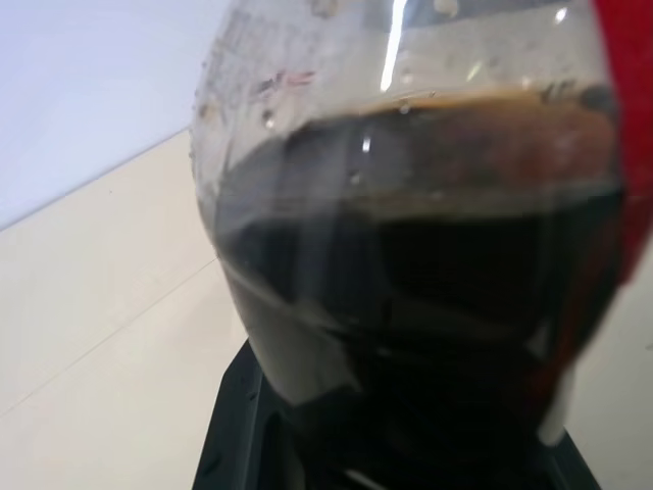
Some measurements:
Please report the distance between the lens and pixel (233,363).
7.5 centimeters
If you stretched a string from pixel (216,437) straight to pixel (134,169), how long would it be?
46.4 centimeters
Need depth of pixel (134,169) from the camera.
46.1 centimeters
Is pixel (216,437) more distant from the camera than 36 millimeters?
yes
